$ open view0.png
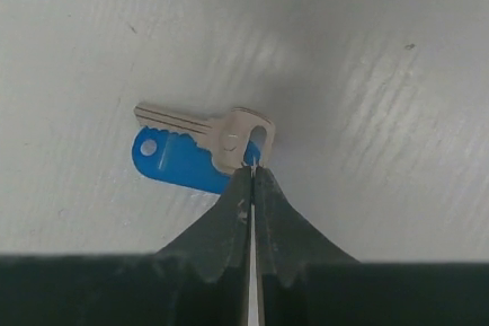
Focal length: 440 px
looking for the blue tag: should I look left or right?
Left
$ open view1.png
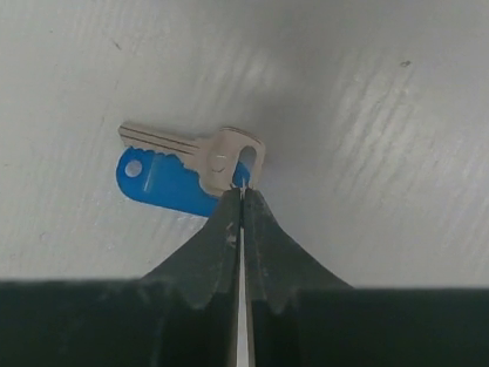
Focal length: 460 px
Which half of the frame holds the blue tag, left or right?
Left
